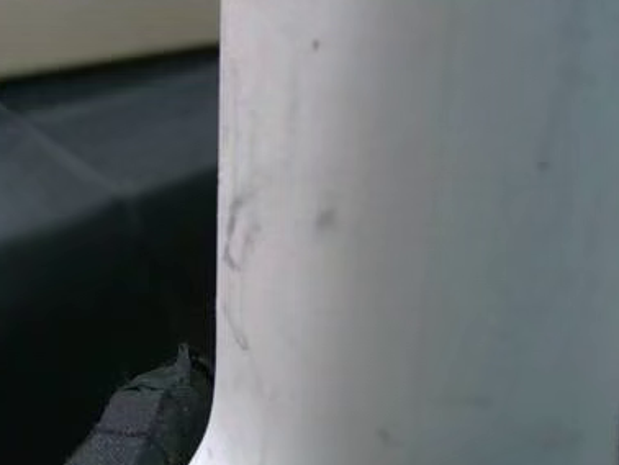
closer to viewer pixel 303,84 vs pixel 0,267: Pixel 303,84
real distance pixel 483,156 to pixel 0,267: 7 inches
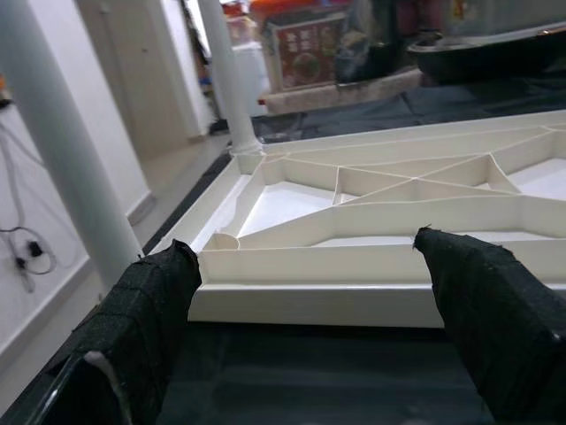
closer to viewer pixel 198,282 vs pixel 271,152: Pixel 198,282
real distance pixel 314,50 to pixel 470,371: 44 inches
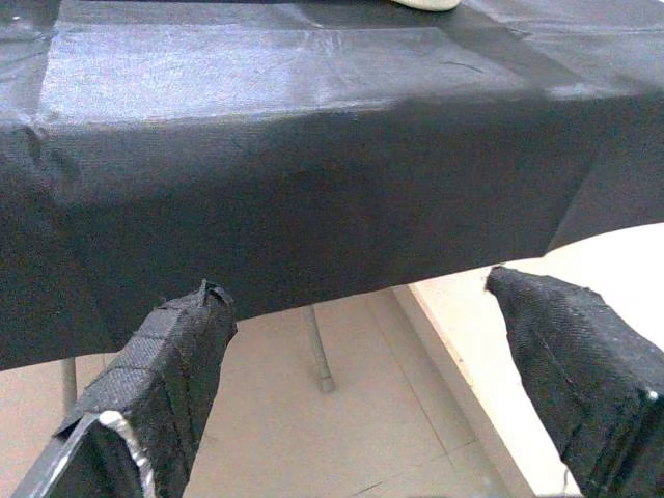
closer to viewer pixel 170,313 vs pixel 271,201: Pixel 170,313
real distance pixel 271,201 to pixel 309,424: 27 inches
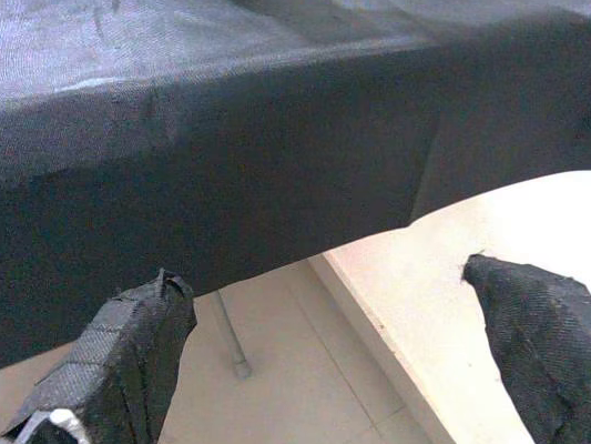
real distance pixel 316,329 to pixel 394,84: 29 inches
